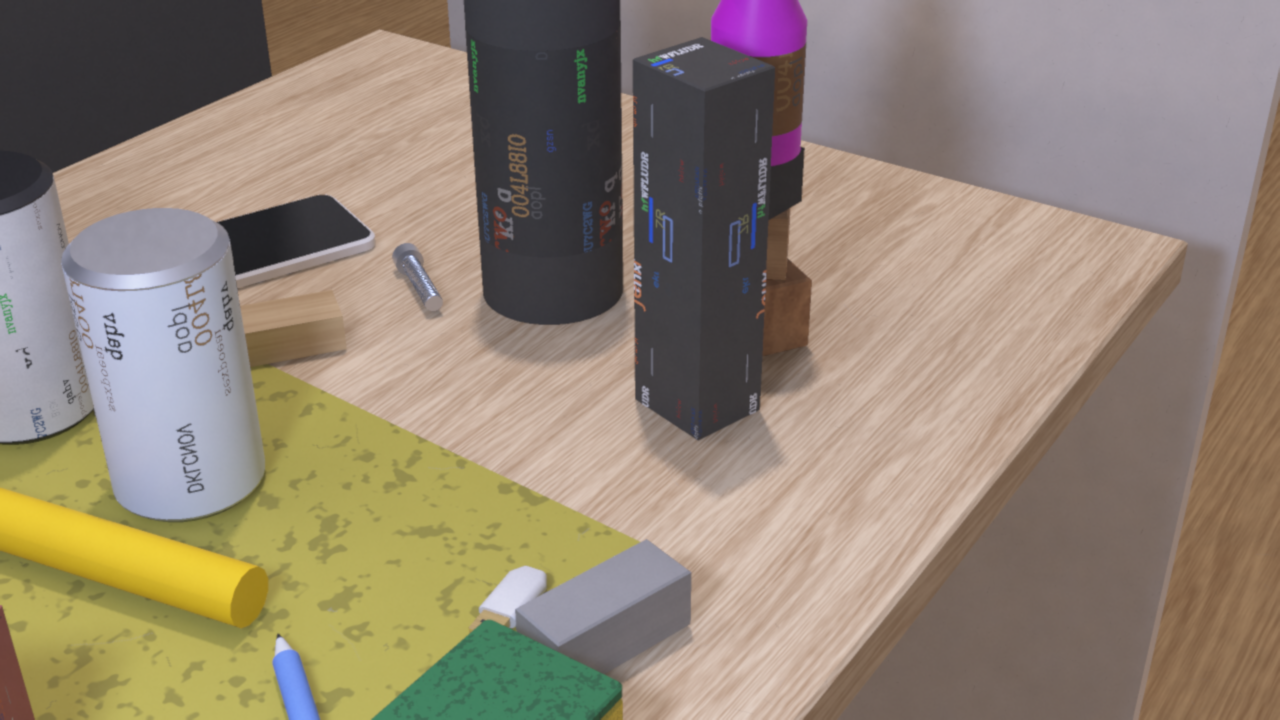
Q: Report the depth difference of the bolt seen at 417,274 with respect to the box seen at 700,232. Report lengths in centimetres. Roughly is fine. Digits only.
A: 17
Q: The block seen at 293,328 nearer to the lens than the can seen at 166,362? Answer yes or no.
A: No
Q: Give me the range from the camera to the surface at 1232,449. Report lengths in centimetres. Roughly is fine. Digits only.
A: 212
Q: Estimate, in the real 3D scene, the distance from the block seen at 293,328 to the bolt seen at 417,274. Report lengths in centimetres. Roughly is fine. Digits only.
A: 8
Q: Tell me the distance from the viewpoint to the surface at 497,225. Report lengths in centimetres. Roughly is fine. Digits only.
A: 80
Q: Where along the depth axis is the surface at 285,433, counting from the camera in centimetres? Roughly is fine. Digits only.
A: 74
Q: What's the camera depth reading for the surface at 969,510 in centimetres? Roughly is fine. Digits only.
A: 69
Q: Distance of the surface at 1271,405 from camera < 90 cm? Answer yes or no.
A: No
